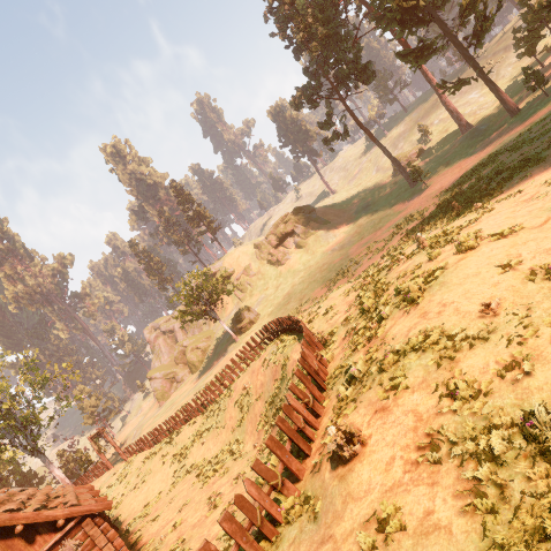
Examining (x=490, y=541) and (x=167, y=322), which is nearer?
(x=490, y=541)

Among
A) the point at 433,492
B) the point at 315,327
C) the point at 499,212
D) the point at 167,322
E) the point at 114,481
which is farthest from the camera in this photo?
the point at 167,322

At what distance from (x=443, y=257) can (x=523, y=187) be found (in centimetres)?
808

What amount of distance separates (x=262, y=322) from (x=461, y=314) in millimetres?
36895

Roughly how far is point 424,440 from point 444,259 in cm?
690

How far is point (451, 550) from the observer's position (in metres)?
4.55

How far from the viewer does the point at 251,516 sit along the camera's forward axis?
295 inches

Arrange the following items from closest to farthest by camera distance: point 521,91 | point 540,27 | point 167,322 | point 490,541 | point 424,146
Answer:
point 490,541 < point 540,27 < point 521,91 < point 424,146 < point 167,322

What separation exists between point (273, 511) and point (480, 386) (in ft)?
16.2

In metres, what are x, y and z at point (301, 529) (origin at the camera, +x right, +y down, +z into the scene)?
(0.52, 4.99, 7.16)

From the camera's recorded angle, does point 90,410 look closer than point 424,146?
No

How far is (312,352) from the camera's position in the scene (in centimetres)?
1247

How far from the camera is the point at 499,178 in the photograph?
72.1ft

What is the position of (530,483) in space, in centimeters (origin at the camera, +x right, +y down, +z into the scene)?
(329, 268, 456)

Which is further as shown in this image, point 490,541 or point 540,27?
point 540,27

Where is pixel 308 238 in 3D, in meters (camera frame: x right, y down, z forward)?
(5.13, -5.66, 56.06)

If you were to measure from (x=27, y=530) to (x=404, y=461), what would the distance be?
13.7 m

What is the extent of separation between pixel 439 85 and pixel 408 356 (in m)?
44.5

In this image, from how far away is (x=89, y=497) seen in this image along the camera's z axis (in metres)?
16.7

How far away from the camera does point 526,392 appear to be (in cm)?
579

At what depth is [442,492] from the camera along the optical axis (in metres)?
5.28

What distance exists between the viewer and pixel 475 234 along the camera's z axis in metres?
12.4

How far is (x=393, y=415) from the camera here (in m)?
7.32
